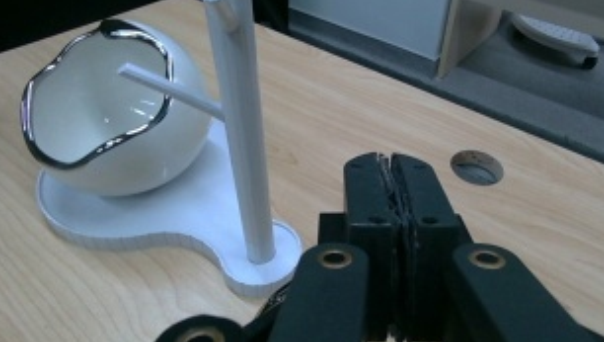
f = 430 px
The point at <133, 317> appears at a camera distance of 29.6cm.
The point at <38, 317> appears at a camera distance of 29.9cm.
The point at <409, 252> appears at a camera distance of 8.0cm.
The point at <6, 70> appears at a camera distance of 53.5cm.
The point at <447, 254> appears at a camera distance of 7.7cm.
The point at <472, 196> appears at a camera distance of 36.3cm.
